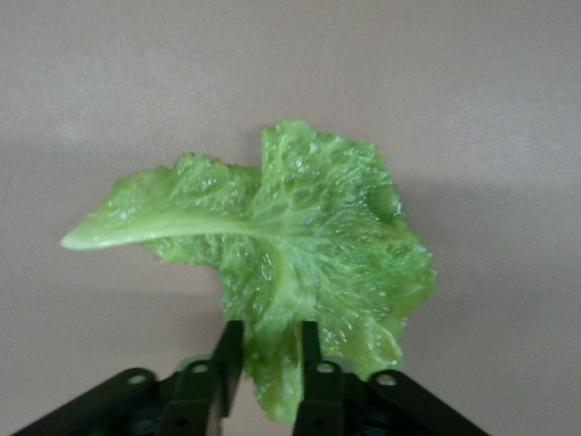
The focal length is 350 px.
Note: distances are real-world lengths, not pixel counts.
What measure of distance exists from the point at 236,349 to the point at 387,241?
8.2 centimetres

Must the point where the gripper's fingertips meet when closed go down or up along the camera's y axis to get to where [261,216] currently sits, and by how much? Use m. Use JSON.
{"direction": "up", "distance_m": 0.065}

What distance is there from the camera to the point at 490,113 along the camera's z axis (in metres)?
0.172

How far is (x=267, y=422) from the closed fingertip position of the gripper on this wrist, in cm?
6.0

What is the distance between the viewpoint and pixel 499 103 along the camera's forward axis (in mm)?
171

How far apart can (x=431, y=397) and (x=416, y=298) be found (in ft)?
0.245

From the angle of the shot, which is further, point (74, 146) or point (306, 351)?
point (74, 146)

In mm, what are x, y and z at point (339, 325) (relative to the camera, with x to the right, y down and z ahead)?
(21, 48, 163)

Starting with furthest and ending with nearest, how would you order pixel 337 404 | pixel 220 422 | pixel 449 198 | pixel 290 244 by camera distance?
pixel 449 198
pixel 290 244
pixel 220 422
pixel 337 404

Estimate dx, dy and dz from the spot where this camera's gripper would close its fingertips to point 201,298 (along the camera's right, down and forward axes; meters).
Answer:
(-0.037, -0.022, 0.019)

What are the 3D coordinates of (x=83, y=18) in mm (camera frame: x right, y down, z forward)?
(-95, -92, 158)

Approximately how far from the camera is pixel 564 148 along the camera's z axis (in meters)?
0.176

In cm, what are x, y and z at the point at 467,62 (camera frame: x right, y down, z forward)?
(8.3, -7.7, 16.7)

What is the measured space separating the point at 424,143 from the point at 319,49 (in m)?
0.068

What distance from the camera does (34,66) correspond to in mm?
161

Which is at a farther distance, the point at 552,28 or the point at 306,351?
the point at 552,28

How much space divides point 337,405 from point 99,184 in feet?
0.488

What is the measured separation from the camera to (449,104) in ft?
0.559

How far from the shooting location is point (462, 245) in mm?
183

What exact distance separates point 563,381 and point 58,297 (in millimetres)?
282

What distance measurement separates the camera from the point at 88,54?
0.161m

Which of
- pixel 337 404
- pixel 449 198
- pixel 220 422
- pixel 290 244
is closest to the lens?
pixel 337 404

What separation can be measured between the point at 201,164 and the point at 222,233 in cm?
3.3

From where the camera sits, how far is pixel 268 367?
153 mm

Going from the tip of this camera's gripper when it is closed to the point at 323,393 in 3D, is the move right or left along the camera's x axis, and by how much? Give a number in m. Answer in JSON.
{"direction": "right", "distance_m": 0.019}

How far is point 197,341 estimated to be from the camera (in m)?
0.188
